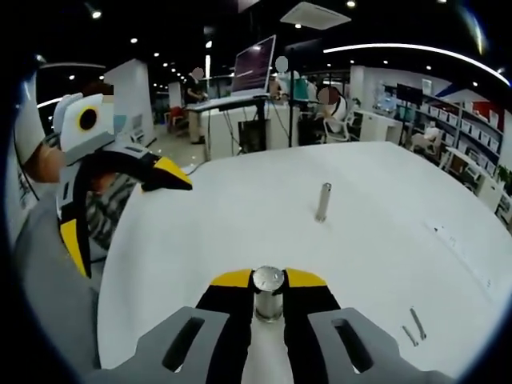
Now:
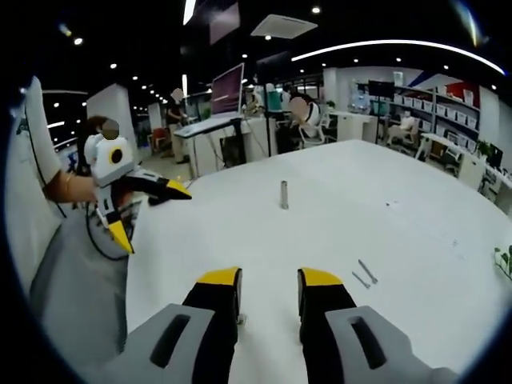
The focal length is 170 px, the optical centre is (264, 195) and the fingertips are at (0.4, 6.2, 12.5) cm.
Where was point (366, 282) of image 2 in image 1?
[415, 339]
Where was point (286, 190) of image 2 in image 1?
[328, 197]
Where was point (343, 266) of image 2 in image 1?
[394, 317]
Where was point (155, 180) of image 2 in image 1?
[140, 156]
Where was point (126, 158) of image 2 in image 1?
[102, 123]
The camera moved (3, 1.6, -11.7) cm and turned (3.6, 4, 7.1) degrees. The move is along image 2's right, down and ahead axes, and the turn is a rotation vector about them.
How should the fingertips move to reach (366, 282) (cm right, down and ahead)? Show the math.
In image 1: (415, 339)
Lens distortion: too large to triangulate
Depth ≈ 19.1 cm
Right of the camera ≈ 14.9 cm
Down from the camera ≈ 12.8 cm
Offset = (right, down, depth) - fingertips = (14.9, 12.8, 19.1) - (0.4, 6.2, 12.5) = (14.5, 6.6, 6.6) cm
Between the fingers? no
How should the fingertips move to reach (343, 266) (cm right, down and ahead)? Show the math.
In image 1: (394, 317)
Lens distortion: too large to triangulate
Depth ≈ 22.7 cm
Right of the camera ≈ 12.2 cm
Down from the camera ≈ 11.0 cm
Offset = (right, down, depth) - fingertips = (12.2, 11.0, 22.7) - (0.4, 6.2, 12.5) = (11.8, 4.8, 10.2) cm
Between the fingers? no
